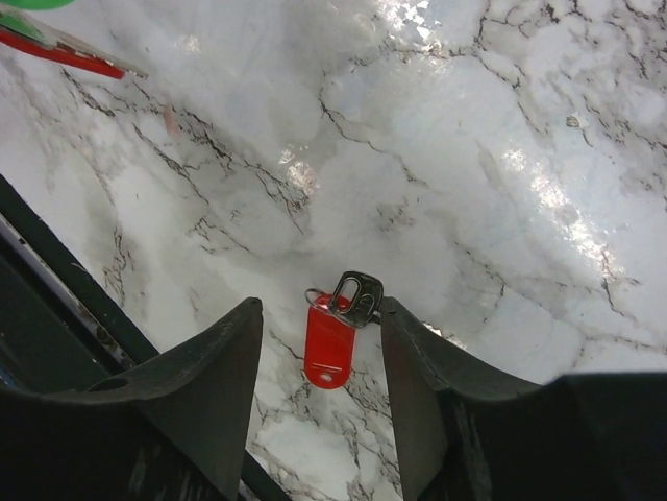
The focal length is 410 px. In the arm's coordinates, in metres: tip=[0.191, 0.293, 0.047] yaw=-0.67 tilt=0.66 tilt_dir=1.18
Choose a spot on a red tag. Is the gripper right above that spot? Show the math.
Red tag: at (329, 338)
Going straight down, the gripper lands at: (338, 278)
Offset right in the picture: about -0.004 m
Offset up in the picture: about -0.029 m
Picture right, in the arm's axes = (cos(yaw), sin(yaw)) = (cos(-0.67), sin(-0.67)) = (0.784, -0.621)
Picture up, in the arm's axes = (-sin(yaw), cos(yaw)) = (0.621, 0.784)
Move = offset right * picture right + offset up * picture up = -0.004 * (0.784, -0.621) + (-0.029) * (0.621, 0.784) = (-0.021, -0.020) m
Target = tip + move = (0.191, 0.293) + (-0.021, -0.020) = (0.170, 0.273) m
Length of the move = sqrt((-0.021)^2 + (-0.020)^2) = 0.029 m
Lined up (within 0.02 m)? 0.029 >= 0.02, so no
